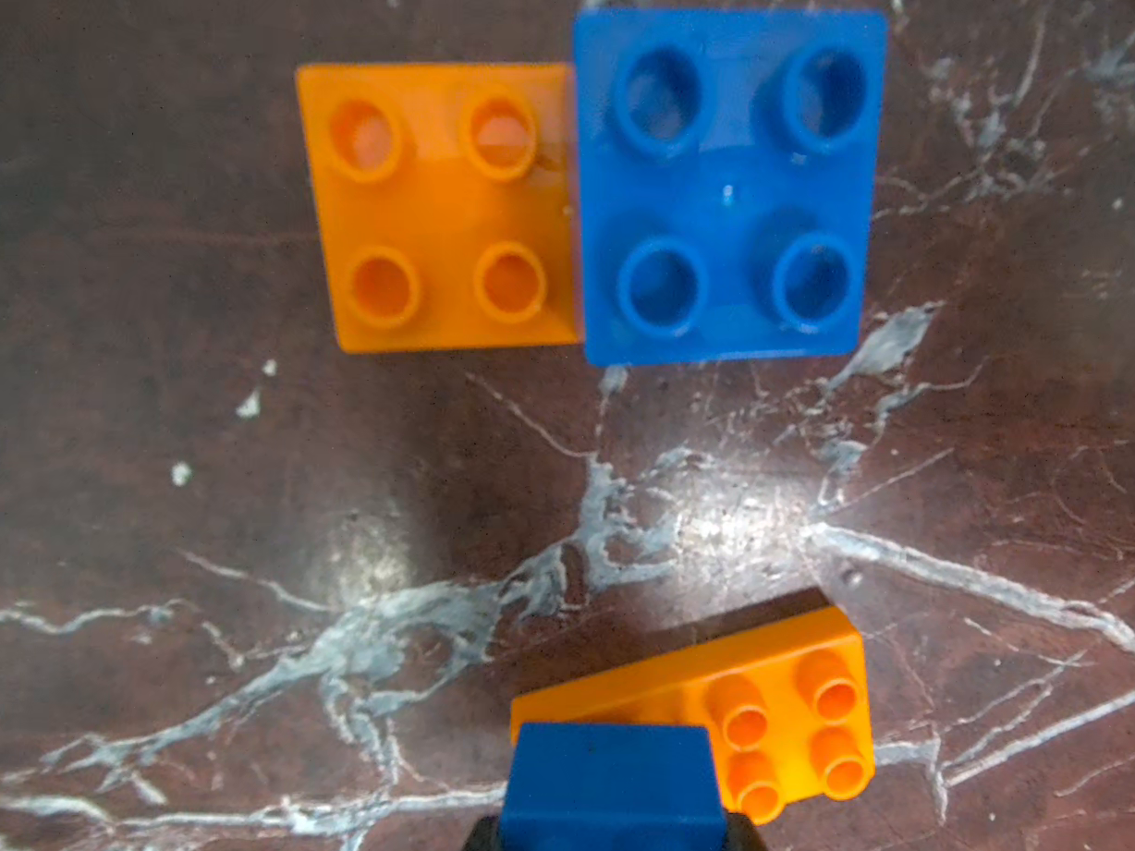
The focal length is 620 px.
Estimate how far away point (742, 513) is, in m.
0.11
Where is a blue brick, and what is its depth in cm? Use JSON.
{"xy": [731, 106], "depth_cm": 6.2}
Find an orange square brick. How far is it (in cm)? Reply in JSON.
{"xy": [441, 149], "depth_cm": 7.7}
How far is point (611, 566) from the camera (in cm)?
11.0
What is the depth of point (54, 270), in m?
0.09
